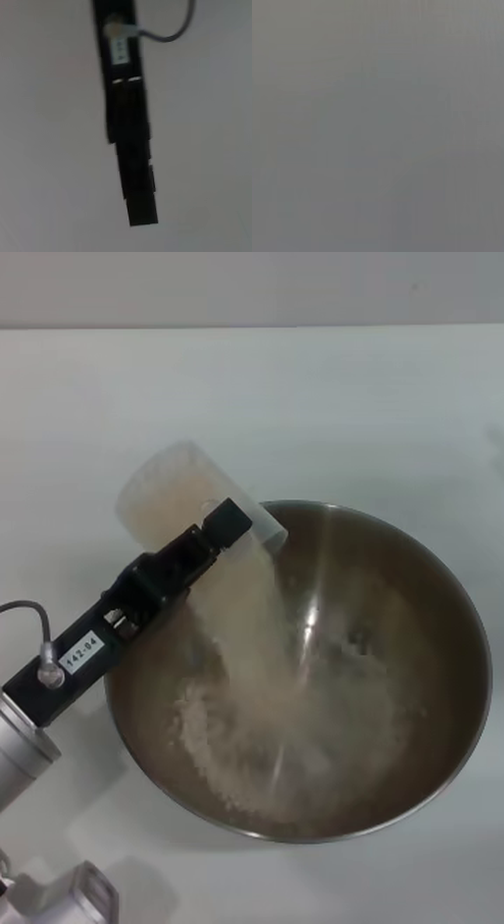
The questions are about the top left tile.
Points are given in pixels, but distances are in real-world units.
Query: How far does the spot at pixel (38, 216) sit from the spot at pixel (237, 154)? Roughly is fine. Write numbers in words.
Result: eighteen centimetres
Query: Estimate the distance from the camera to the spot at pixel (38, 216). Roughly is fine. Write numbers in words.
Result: fifty-three centimetres
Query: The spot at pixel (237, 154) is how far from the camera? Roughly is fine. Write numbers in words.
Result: fifty-two centimetres
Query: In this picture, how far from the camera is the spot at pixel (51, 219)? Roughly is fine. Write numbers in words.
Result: fifty-three centimetres
